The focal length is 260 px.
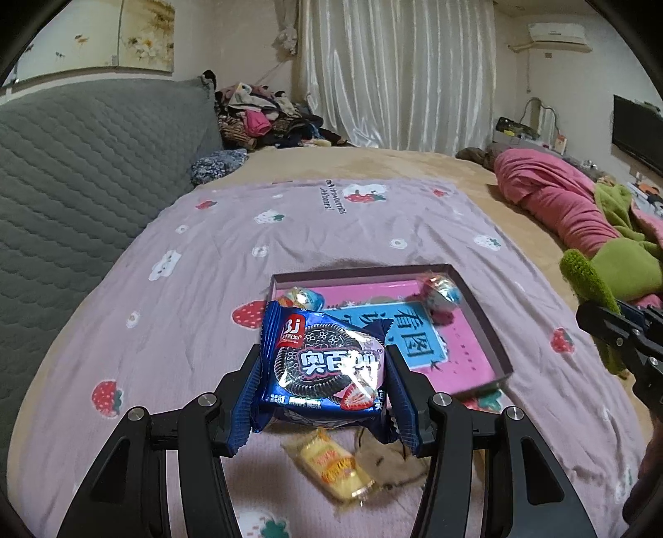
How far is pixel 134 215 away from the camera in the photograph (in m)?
0.612

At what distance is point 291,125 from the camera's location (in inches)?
59.77

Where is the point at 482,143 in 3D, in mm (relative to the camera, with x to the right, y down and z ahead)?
(1829, -1645, 2273)

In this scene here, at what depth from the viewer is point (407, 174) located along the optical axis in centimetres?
93.2

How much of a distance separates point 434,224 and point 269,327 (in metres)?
0.540

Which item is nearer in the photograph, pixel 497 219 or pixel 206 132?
pixel 497 219

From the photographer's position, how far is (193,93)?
38.14 inches

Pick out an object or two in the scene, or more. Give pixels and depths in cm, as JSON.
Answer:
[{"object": "lilac strawberry-print sheet", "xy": [166, 215], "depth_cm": 62.5}, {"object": "shallow open box", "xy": [471, 337], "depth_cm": 32.2}, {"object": "yellow wafer packet", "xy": [336, 468], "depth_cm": 18.9}, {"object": "blue sandwich-cookie packet", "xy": [327, 364], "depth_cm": 10.4}]

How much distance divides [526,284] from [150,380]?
65.7cm

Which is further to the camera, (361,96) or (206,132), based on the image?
(361,96)

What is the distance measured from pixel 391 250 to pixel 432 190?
43.2 centimetres

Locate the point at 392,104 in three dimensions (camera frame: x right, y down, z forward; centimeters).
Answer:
(62.5, -171.6, 196.6)

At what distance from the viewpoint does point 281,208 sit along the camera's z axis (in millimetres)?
629

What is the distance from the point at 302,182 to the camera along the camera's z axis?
0.781m

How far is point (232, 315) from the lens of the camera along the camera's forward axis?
0.362 meters

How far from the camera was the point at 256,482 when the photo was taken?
0.618 feet

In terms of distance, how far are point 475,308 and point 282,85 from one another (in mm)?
2543

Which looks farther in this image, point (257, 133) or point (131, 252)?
point (257, 133)
